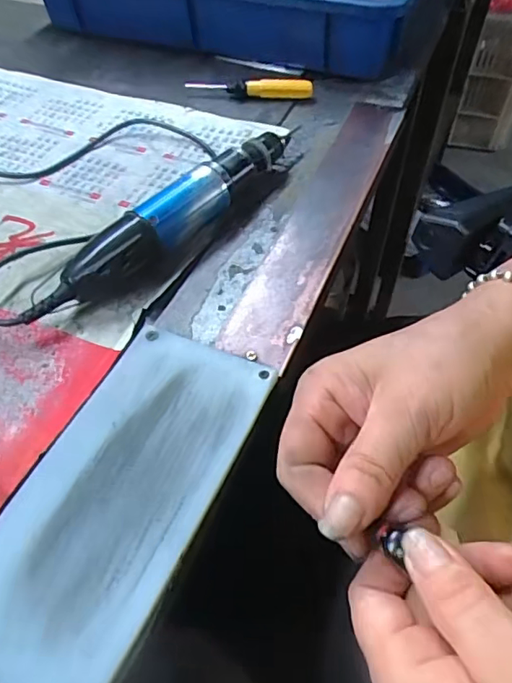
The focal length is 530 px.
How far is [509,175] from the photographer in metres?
1.49

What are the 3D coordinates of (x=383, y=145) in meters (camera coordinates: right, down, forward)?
(0.112, -0.171, 0.468)

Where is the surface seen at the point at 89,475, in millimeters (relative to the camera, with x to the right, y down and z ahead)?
(-88, 71, 281)

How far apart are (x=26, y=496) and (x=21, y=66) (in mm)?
529

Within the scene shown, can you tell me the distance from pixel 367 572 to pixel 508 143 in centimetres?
168.1

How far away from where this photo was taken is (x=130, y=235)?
0.35m

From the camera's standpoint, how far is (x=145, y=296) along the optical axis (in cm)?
36.9

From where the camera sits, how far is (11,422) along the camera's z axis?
1.027 ft

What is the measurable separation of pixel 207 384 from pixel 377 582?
15.0 centimetres

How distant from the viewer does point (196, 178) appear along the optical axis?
38.8 cm

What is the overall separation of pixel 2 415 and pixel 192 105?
13.99 inches

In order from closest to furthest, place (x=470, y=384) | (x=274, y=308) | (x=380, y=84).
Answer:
(x=470, y=384) → (x=274, y=308) → (x=380, y=84)

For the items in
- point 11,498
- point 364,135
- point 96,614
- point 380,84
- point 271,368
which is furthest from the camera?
point 380,84

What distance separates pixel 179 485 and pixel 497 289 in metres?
0.18

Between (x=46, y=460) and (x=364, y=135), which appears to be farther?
(x=364, y=135)

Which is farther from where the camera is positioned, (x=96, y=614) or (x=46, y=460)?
(x=46, y=460)

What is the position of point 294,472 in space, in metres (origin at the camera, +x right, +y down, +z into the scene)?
(0.016, 0.054, 0.221)

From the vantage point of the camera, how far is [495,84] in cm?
145.6

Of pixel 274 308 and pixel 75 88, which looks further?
pixel 75 88

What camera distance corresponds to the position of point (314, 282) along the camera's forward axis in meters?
0.37

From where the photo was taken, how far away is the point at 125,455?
0.29 m

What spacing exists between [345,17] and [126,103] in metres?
0.23

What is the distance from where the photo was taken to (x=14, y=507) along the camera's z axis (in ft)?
0.90
